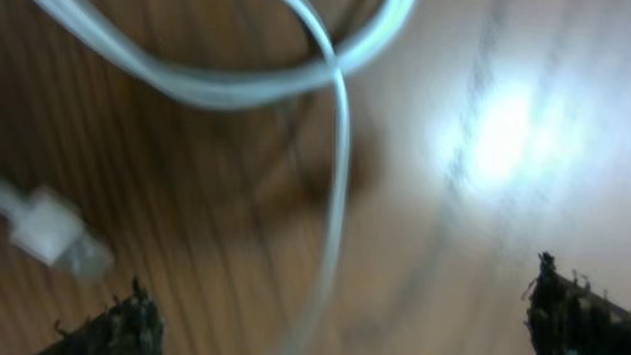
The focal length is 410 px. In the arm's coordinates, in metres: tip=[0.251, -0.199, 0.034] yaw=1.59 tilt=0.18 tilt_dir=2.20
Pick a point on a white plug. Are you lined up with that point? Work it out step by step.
White plug: pixel (50, 234)
Going straight down, the gripper lands at: (314, 234)
Gap right in the picture ≈ -0.080 m
Gap up in the picture ≈ 0.006 m
Picture right, in the arm's axes = (cos(yaw), sin(yaw)) = (cos(1.59), sin(1.59)) = (-0.019, 1.000)
Picture up, in the arm's axes = (-sin(yaw), cos(yaw)) = (-1.000, -0.019)
Move = gap right · picture right + gap up · picture up = -0.080 · (-0.019, 1.000) + 0.006 · (-1.000, -0.019) = (-0.004, -0.080) m
Target = tip + move = (0.251, -0.199) + (-0.004, -0.080) = (0.247, -0.279) m
Length of the move = √((-0.004)² + (-0.080)²) = 0.080 m
Lined up (within 0.02 m)? 0.080 ≥ 0.02, so no
